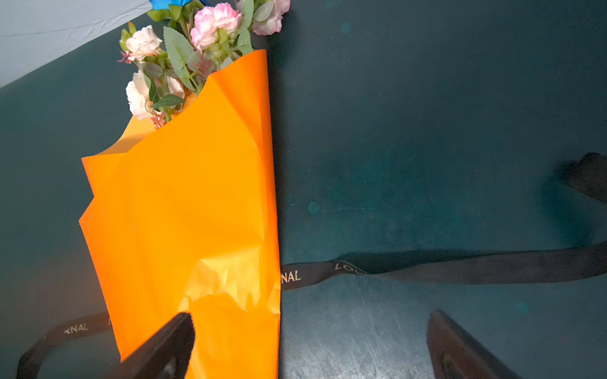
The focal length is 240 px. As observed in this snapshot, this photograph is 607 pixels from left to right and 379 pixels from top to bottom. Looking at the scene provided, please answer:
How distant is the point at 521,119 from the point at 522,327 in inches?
7.20

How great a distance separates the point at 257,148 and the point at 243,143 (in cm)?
1.7

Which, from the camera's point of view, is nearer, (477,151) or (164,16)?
(477,151)

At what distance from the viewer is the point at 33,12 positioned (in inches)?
16.09

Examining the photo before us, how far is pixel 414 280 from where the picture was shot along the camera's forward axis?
237mm

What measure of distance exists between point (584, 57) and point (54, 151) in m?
0.755

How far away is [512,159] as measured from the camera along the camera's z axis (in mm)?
230

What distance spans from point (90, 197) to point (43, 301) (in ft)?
0.544

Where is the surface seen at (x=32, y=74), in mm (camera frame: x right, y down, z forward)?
(-563, -223, 502)

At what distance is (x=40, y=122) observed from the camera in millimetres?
463

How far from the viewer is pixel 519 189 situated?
0.225m

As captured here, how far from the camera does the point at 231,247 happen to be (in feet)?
0.874

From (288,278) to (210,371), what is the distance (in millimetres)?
112

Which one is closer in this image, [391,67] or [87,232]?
[391,67]

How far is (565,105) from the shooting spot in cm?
22.5

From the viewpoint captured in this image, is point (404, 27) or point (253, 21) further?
point (253, 21)

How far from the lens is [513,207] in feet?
0.734

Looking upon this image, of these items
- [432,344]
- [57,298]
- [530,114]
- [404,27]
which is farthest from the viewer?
[57,298]

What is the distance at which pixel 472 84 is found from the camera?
0.829 feet

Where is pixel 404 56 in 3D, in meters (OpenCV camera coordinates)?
(0.118, -0.146, 0.279)

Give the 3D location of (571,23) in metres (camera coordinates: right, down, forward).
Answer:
(0.269, -0.157, 0.235)

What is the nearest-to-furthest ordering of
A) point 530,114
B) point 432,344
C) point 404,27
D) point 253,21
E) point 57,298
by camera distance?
1. point 432,344
2. point 530,114
3. point 404,27
4. point 253,21
5. point 57,298

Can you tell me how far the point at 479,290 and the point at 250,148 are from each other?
0.265 meters
